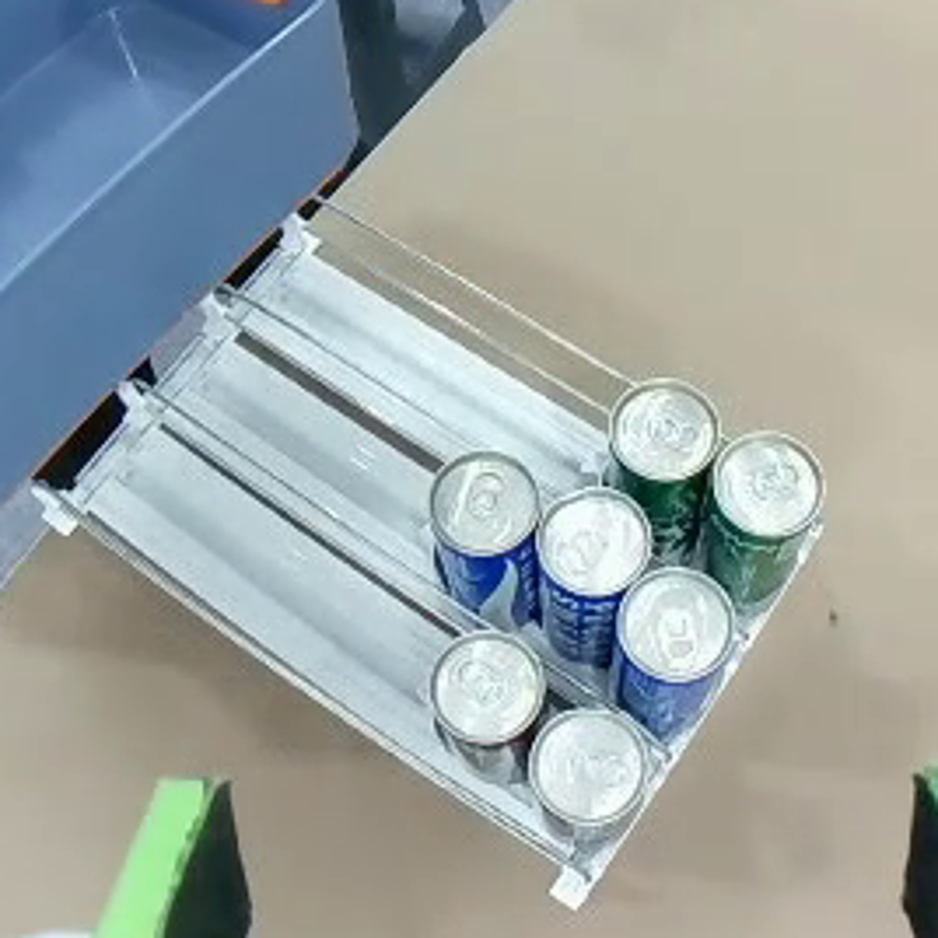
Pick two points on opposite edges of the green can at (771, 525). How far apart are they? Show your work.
Actual size ≈ 4.8 cm
Opposite edges: (705, 514), (809, 532)
Size in the image = √((809 − 705)² + (532 − 514)²) = 106 px
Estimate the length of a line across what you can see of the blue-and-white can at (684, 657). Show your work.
Actual size ≈ 4.9 cm
Opposite edges: (616, 634), (723, 670)
Size in the image = √((723 − 616)² + (670 − 634)²) = 113 px
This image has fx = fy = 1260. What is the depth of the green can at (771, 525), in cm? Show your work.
Distance from the camera = focal length × actual size / size in the image = 1260 × 4.8 / 106 = 57.1 cm
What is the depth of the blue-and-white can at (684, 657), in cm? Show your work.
Distance from the camera = focal length × actual size / size in the image = 1260 × 4.9 / 113 = 54.6 cm
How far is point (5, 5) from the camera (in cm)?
56.9
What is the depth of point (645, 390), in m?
0.591
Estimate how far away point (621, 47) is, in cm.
86.3
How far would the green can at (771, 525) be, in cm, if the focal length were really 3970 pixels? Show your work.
Distance from the camera = focal length × actual size / size in the image = 3970 × 4.8 / 106 = 179.8 cm
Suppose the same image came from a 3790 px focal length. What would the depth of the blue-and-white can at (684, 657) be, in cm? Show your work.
Distance from the camera = focal length × actual size / size in the image = 3790 × 4.9 / 113 = 164.3 cm
